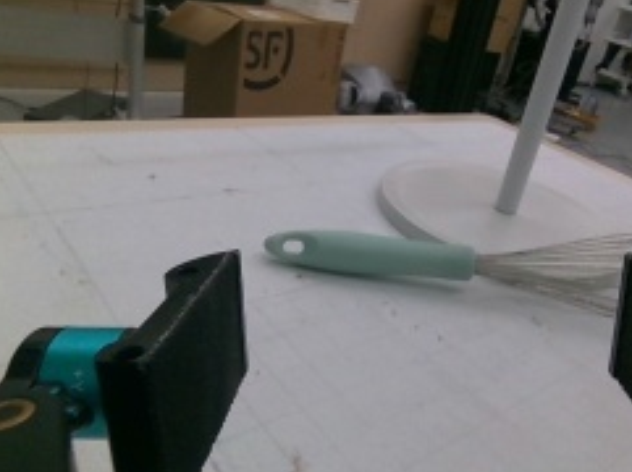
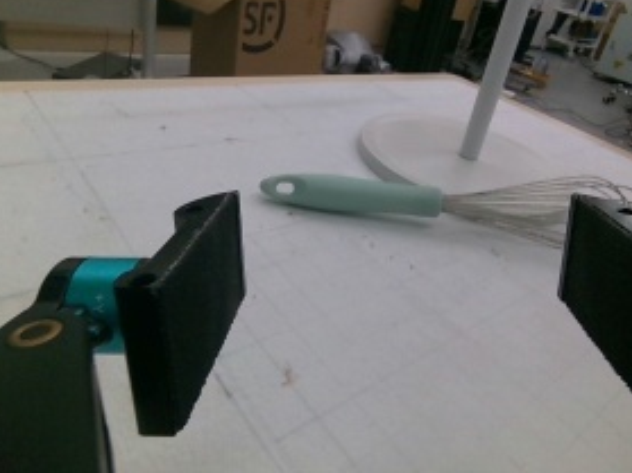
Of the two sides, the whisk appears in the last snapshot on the right.
